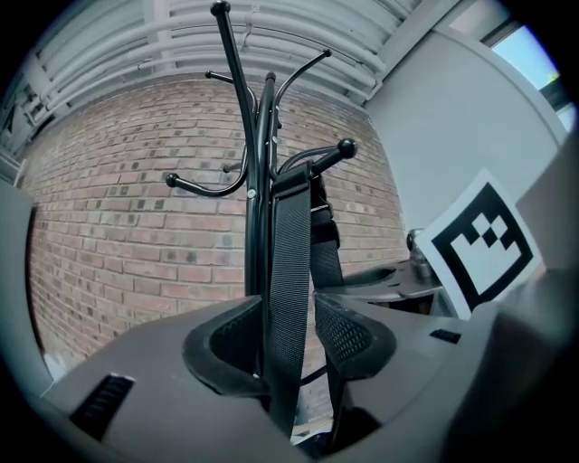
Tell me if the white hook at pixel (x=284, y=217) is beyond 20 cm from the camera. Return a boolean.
The camera can't see the white hook from here.

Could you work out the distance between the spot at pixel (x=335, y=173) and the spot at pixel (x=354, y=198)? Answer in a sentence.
The distance from the spot at pixel (x=335, y=173) to the spot at pixel (x=354, y=198) is 16.0 cm.

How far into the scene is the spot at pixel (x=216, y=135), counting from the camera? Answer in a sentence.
The distance from the camera to the spot at pixel (x=216, y=135) comes out to 49.1 cm.

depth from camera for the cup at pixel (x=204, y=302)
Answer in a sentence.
I can't find the cup in this picture.

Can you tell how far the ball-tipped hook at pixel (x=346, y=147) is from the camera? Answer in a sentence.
The z-distance from the camera to the ball-tipped hook at pixel (x=346, y=147) is 11.4 cm.

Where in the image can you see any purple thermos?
This photo doesn't show any purple thermos.

